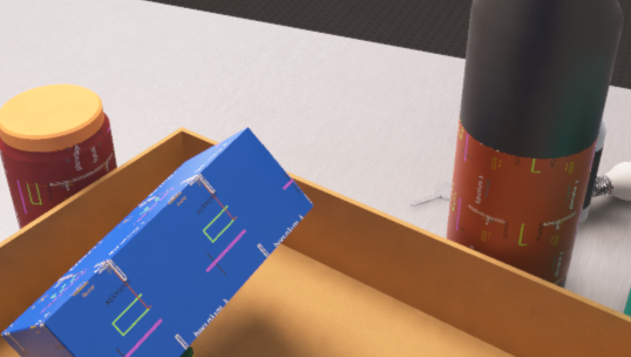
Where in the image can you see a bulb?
(623, 182)

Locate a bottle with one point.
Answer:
(536, 87)

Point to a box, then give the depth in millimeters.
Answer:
(158, 277), 462 millimeters

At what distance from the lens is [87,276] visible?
0.453 meters

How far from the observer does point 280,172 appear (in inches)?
20.52

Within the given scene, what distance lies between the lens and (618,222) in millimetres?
706

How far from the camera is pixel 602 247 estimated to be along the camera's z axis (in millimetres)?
680

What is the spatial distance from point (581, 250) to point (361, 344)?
208 millimetres

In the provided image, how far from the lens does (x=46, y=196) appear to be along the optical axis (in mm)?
619

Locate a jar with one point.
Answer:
(53, 146)

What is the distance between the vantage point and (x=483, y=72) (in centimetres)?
49.8

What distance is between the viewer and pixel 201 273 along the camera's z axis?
0.477 m

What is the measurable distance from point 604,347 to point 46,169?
40.2 centimetres

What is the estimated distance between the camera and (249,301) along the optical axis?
0.626 meters

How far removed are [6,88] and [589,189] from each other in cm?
60.8

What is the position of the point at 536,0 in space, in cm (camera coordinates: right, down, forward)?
(12.3, -9.9, 46.4)

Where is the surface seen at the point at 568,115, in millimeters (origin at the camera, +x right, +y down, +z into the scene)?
(148, -37, 493)

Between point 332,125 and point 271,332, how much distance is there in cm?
28.8
